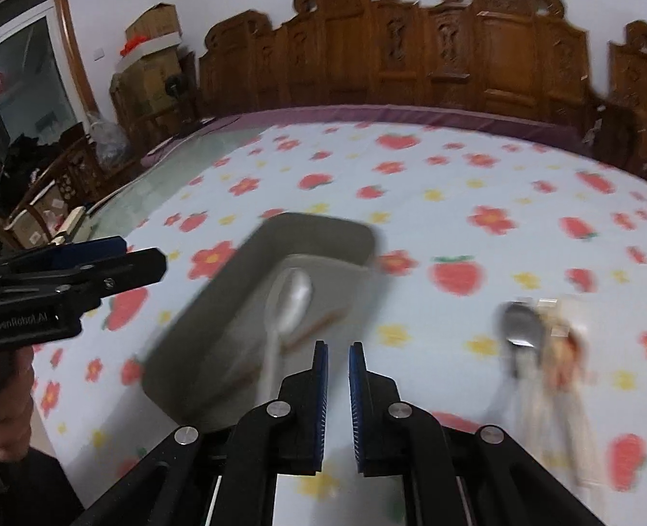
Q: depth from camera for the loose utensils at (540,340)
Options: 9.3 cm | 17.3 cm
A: 17.3 cm
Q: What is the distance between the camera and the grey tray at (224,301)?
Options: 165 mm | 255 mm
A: 255 mm
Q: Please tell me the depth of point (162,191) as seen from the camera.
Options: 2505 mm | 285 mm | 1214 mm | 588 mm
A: 588 mm
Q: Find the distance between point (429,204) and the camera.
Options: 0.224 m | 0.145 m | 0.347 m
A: 0.347 m
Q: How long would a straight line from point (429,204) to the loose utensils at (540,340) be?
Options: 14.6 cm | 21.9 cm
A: 21.9 cm
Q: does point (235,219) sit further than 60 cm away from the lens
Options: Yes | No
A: No
